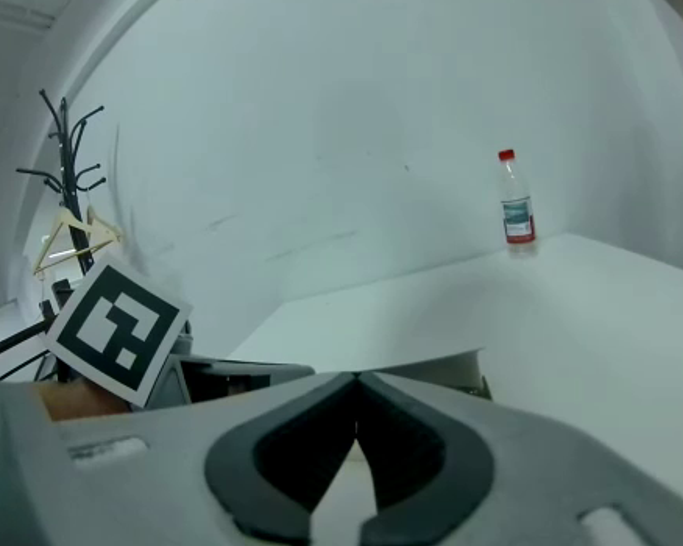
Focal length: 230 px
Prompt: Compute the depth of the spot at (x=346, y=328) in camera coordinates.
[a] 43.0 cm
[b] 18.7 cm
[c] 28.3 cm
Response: a

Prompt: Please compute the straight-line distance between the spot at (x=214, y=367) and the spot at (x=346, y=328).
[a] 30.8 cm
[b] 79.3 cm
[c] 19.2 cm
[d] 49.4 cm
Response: a

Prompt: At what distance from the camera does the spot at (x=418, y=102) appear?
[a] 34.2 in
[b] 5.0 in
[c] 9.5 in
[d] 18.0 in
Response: d

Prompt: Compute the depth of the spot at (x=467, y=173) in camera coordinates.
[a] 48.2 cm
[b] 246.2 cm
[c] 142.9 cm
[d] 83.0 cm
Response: a

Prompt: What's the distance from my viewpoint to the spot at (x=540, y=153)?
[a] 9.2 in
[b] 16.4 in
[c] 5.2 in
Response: b

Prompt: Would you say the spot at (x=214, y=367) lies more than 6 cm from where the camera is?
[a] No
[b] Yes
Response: b

